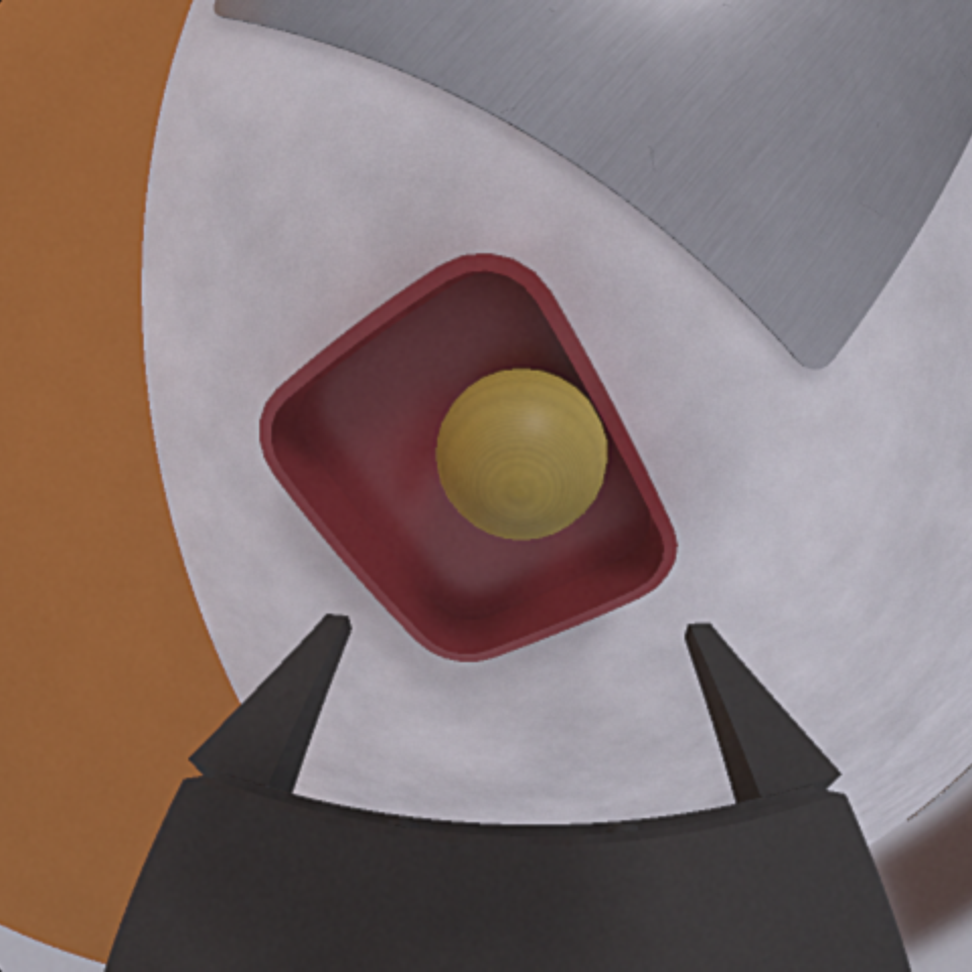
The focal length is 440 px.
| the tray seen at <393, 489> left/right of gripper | left |
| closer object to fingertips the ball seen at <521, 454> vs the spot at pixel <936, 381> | ball seen at <521, 454> |
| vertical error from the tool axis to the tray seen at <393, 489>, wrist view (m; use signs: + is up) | 0.024 |
